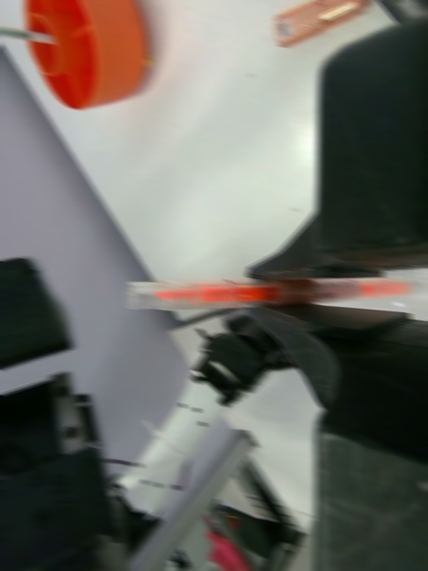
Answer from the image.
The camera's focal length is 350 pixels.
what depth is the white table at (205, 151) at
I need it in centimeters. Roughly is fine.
approximately 48 cm

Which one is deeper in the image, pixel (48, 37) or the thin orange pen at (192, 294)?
pixel (48, 37)

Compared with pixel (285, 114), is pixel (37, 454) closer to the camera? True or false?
true

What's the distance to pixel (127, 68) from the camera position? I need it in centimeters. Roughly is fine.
approximately 44 cm

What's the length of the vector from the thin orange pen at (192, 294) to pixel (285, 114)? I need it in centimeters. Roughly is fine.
approximately 34 cm

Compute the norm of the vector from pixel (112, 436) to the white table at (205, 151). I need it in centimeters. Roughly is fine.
approximately 53 cm

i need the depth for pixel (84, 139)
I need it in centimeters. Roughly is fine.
approximately 66 cm

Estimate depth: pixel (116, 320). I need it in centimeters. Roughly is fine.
approximately 72 cm

